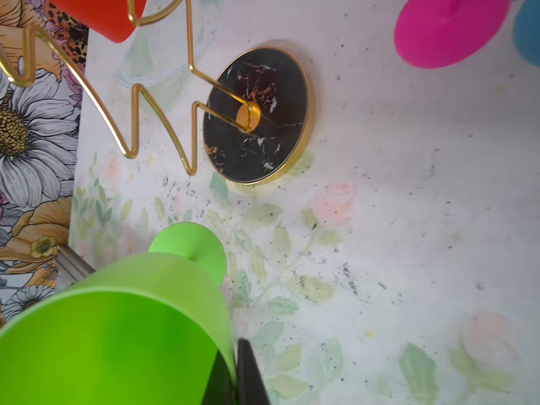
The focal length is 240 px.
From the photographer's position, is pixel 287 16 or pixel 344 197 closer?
pixel 344 197

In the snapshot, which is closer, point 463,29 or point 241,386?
point 241,386

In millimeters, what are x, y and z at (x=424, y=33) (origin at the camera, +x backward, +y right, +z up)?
(-247, 133, 140)

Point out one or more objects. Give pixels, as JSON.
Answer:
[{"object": "bowl", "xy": [103, 342]}]

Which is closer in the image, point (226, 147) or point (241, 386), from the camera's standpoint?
point (241, 386)

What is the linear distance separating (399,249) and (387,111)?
12.4cm

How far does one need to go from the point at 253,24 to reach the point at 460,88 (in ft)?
0.80

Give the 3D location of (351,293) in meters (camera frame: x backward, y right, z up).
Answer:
(-0.268, 0.083, -0.090)

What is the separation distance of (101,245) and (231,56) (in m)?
0.47

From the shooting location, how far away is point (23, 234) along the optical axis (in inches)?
21.34

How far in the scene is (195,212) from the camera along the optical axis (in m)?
0.37

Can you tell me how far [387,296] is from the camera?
0.834ft

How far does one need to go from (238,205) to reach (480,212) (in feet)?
0.79

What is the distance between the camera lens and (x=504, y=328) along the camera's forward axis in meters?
0.22

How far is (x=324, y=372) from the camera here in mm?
278

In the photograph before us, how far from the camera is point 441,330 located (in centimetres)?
23.5

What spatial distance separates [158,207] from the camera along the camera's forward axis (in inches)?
16.39

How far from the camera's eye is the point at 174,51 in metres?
0.40
